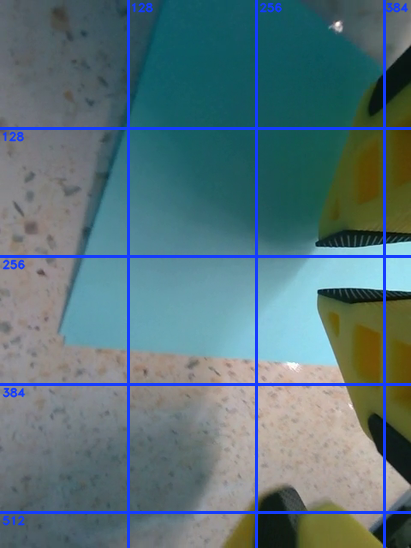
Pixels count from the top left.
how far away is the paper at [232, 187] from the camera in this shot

8.6 centimeters

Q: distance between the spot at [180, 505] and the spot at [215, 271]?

13.7 centimeters

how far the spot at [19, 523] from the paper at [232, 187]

15.1 centimeters

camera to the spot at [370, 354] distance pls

7.0 centimeters

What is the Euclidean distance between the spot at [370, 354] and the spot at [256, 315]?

4.7 centimeters

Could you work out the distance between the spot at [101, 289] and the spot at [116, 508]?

11.8 centimeters

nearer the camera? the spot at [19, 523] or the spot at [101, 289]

the spot at [101, 289]

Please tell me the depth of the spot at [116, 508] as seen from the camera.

14.8 centimeters

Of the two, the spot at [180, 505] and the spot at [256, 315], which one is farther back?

the spot at [180, 505]

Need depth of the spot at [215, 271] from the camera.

9.9 centimeters

